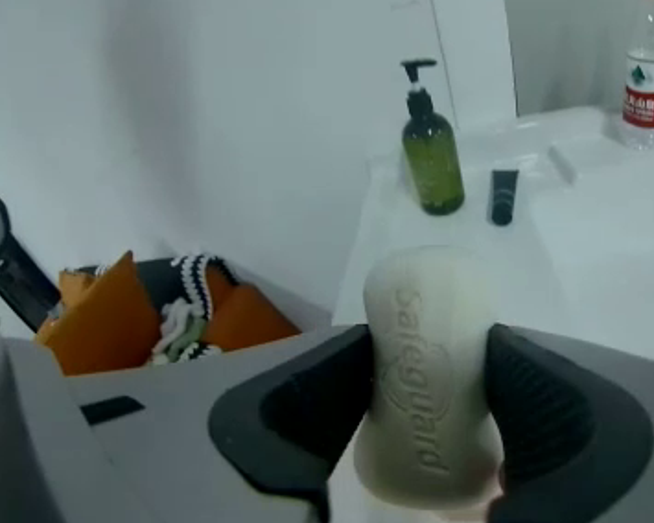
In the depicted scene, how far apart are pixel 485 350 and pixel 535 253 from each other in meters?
0.225

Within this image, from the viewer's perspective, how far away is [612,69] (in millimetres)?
288

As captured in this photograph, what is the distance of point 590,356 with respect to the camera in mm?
57

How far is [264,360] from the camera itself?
87mm

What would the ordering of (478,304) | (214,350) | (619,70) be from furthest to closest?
(214,350) > (619,70) > (478,304)

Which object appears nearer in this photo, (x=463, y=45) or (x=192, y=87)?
(x=463, y=45)

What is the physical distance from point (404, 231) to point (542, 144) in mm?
260

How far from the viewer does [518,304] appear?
0.231 meters

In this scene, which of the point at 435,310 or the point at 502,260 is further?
the point at 502,260

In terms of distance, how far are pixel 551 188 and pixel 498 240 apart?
11.8 centimetres

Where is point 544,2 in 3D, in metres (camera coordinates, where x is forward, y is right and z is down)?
(0.264, 0.379, -0.479)

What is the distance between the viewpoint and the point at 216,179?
646 mm

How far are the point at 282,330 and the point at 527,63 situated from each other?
1059 mm

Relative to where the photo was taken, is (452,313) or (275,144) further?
(275,144)

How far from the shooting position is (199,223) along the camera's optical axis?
798mm

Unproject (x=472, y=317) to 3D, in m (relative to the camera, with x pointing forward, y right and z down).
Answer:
(0.095, 0.051, 0.023)

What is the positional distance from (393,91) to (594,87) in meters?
0.487

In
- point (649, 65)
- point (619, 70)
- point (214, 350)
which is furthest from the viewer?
point (214, 350)

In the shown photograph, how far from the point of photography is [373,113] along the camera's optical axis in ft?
1.318

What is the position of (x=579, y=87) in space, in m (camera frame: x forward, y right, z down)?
(0.351, 0.526, -0.357)

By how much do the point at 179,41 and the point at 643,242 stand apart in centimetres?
78.8

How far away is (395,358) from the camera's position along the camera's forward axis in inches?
4.12

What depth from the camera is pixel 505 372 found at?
0.085 meters
